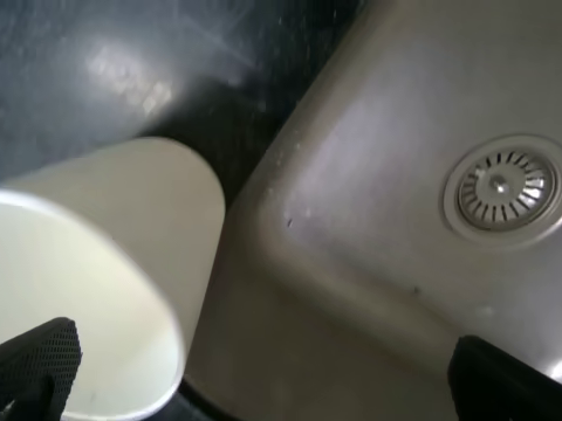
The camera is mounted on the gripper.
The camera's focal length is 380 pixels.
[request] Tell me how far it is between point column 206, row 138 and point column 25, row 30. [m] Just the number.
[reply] 0.081
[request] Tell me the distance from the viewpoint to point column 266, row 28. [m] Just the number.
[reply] 0.136
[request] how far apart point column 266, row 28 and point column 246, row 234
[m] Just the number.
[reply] 0.089
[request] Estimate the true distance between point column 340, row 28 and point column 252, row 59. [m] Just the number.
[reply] 0.033
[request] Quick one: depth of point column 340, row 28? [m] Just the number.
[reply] 0.133
